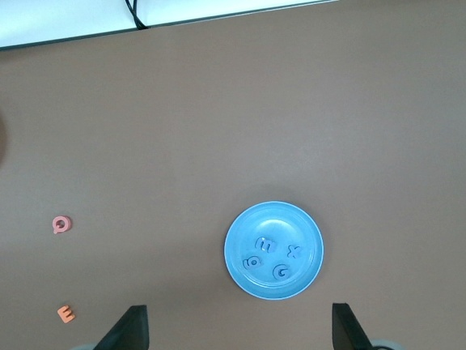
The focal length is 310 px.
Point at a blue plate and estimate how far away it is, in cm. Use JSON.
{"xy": [273, 243], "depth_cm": 64.4}
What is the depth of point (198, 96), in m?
0.642
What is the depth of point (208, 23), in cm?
64.1
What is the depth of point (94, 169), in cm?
64.0
